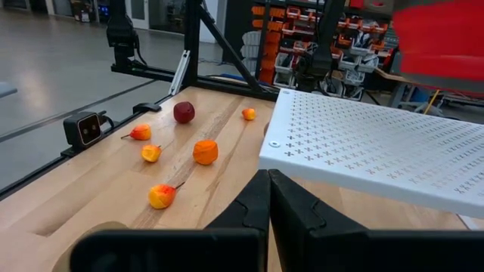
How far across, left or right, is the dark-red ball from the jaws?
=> It comes to 13.9 centimetres to the left.
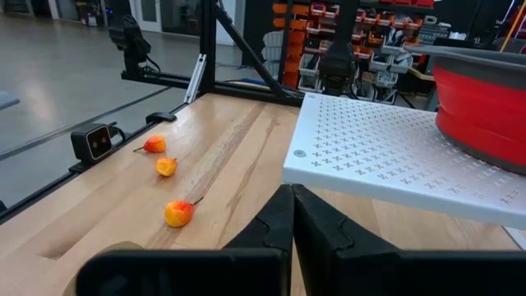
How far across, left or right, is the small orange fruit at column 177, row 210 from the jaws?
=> It comes to 10.9 centimetres to the left.
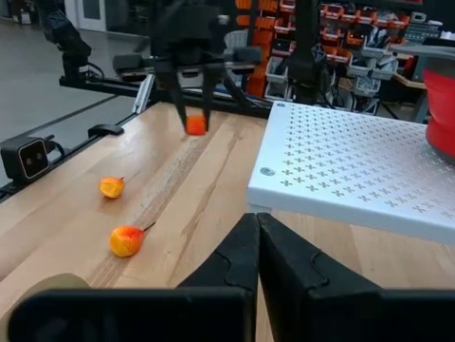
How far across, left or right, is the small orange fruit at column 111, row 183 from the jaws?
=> It comes to 15.4 centimetres to the left.
